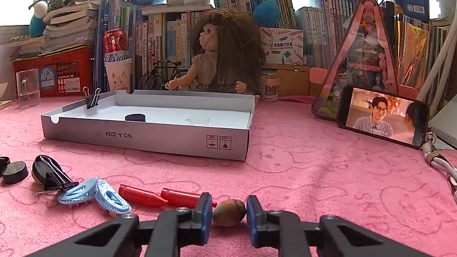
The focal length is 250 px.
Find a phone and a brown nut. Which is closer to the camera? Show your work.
Phone: pixel (382, 116), depth: about 36.4 cm
Brown nut: pixel (229, 212), depth: about 14.4 cm
Comparison: 14.4 < 36.4
Closer to the camera: brown nut
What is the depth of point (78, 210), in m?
0.165
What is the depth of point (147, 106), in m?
0.489
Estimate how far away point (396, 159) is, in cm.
28.1
